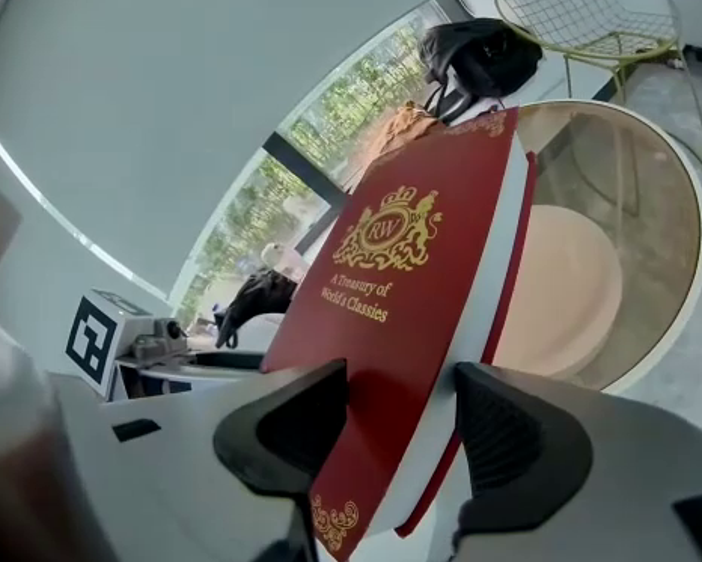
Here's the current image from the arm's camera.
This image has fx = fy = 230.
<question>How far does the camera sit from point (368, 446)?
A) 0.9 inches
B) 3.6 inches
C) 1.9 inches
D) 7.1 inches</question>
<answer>B)</answer>
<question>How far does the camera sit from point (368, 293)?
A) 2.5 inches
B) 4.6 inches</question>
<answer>B)</answer>
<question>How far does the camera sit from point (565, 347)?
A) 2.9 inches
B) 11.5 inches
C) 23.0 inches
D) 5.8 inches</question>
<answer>B)</answer>
